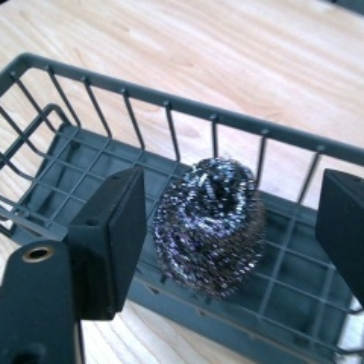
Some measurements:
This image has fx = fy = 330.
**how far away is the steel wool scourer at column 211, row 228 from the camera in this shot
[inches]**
Roughly 5.3 inches.

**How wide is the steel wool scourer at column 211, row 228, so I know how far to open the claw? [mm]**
49 millimeters or so.

